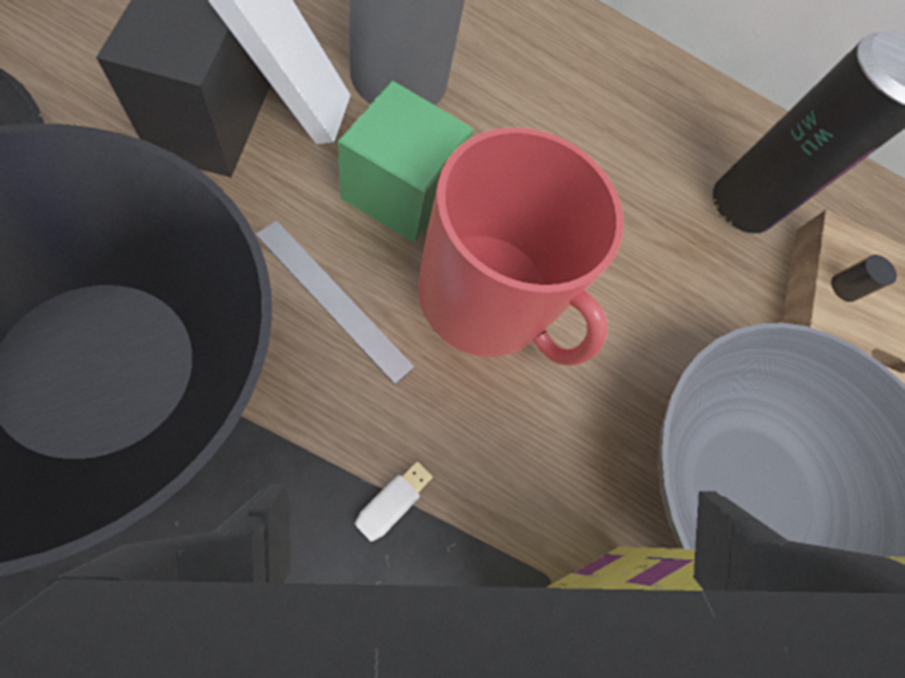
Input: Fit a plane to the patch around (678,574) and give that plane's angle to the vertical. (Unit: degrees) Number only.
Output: 0
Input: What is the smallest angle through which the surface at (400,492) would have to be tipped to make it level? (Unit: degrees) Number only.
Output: 1
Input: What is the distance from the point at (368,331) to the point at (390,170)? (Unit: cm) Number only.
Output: 9.3
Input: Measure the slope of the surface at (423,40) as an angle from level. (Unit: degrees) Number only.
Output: 90
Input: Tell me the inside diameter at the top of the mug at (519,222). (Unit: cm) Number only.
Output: 8.4
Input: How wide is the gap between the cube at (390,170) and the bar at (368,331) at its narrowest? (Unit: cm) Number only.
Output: 4.2
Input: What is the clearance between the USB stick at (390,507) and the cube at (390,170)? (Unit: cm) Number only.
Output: 14.0
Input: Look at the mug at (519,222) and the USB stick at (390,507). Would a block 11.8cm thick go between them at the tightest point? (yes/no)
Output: no
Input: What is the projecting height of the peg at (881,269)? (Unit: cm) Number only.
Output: 2.7
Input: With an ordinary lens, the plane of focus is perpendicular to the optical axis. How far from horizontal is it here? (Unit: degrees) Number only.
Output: 23
